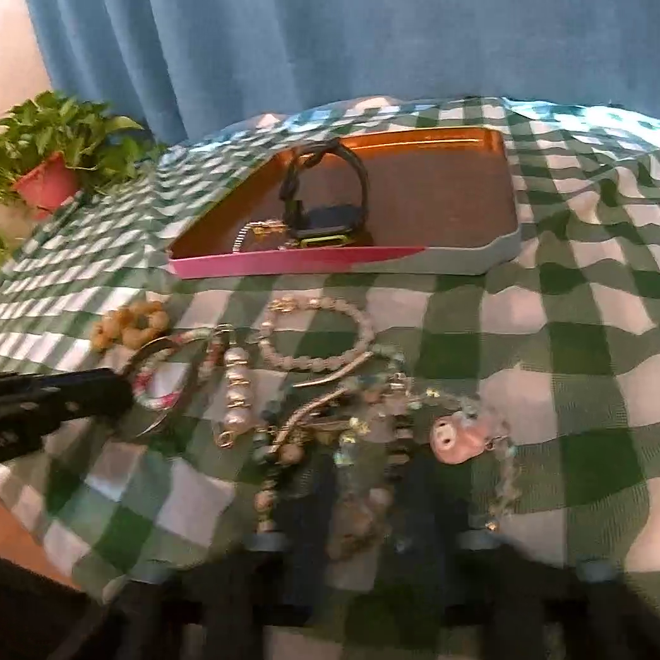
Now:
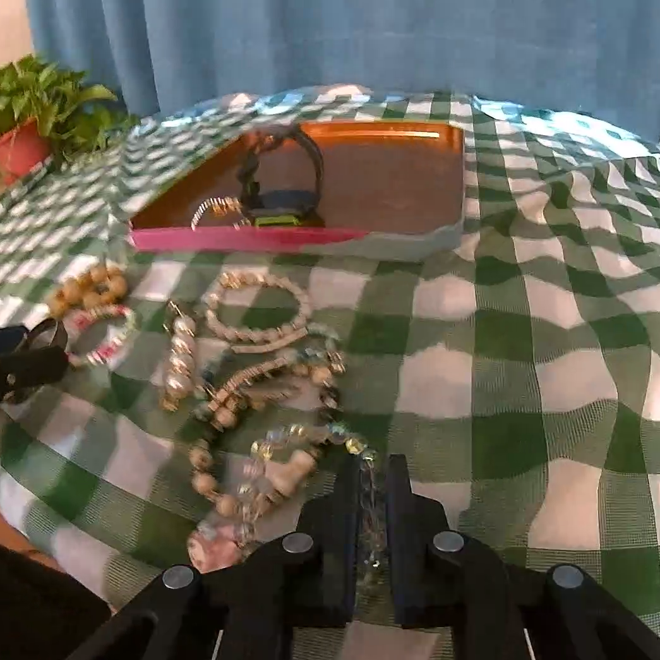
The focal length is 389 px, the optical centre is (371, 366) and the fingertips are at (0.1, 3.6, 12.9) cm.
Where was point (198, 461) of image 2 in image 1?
[264, 503]
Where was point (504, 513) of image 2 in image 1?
[601, 539]
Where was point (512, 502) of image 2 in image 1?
[608, 527]
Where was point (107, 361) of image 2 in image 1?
[154, 399]
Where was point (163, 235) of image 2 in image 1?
[205, 262]
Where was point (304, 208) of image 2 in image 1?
[352, 224]
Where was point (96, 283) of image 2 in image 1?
[137, 318]
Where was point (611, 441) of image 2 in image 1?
out of view
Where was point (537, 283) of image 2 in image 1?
[603, 288]
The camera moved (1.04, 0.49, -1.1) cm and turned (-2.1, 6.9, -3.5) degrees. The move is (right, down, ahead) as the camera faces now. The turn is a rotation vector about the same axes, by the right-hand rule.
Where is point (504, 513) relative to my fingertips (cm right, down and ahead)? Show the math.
Same point in image 1: (601, 539)
Lens distortion: too large to triangulate
Depth ~ 11.0 cm
Right of the camera ~ 4.1 cm
Down from the camera ~ 4.6 cm
Offset = (right, down, depth) - fingertips = (4.1, 4.6, 11.0) - (0.1, 3.6, 12.9) = (4.0, 1.0, -1.9) cm
Between the fingers? maybe
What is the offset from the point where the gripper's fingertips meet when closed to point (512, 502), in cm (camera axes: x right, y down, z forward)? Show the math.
Same point in image 1: (608, 527)
Lens distortion: too large to triangulate
Depth ~ 11.2 cm
Right of the camera ~ 4.5 cm
Down from the camera ~ 4.3 cm
Offset = (right, down, depth) - fingertips = (4.5, 4.3, 11.2) - (0.1, 3.6, 12.9) = (4.4, 0.7, -1.7) cm
Between the fingers? maybe
